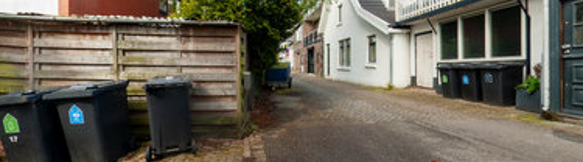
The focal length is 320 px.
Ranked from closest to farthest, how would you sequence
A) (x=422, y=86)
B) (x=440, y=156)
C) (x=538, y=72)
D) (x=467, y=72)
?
(x=440, y=156) → (x=538, y=72) → (x=467, y=72) → (x=422, y=86)

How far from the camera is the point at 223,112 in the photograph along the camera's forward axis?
451 centimetres

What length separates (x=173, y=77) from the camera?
13.6 ft

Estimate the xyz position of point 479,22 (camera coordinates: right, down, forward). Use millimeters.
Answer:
(4978, -1570, 8797)

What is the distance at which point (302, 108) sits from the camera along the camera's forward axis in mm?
7591

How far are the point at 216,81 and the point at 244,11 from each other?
1.74 m

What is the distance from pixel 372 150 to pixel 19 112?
3976 millimetres

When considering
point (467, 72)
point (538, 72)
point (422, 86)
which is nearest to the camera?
point (538, 72)

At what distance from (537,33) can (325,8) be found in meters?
14.2

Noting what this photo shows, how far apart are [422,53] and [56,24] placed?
34.6ft

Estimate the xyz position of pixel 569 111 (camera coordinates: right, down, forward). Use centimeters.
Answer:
(471, 51, 574)

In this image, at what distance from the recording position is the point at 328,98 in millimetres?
9441

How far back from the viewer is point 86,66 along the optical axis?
421cm

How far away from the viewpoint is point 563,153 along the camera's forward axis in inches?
156

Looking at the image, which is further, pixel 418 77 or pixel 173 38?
pixel 418 77

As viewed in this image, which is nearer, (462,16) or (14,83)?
(14,83)

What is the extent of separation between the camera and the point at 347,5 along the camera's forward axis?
53.7ft

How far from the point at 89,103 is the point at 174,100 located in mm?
869

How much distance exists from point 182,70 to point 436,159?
134 inches

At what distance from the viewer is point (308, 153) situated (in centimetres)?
394

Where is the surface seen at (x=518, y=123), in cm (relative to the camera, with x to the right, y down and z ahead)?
(385, 72, 571)

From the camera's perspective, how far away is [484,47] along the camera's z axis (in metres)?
8.59

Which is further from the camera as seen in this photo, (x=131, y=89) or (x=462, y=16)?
(x=462, y=16)
